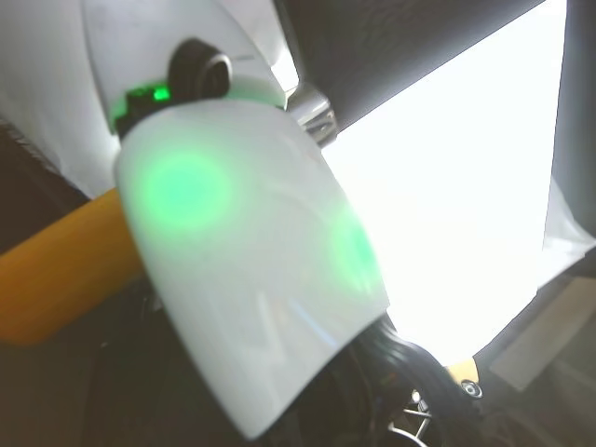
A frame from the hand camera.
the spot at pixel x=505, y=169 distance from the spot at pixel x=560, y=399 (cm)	205
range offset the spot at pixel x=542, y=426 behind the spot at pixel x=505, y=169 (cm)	134
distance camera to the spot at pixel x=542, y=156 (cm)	48
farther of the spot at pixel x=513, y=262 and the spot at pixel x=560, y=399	spot at pixel x=560, y=399
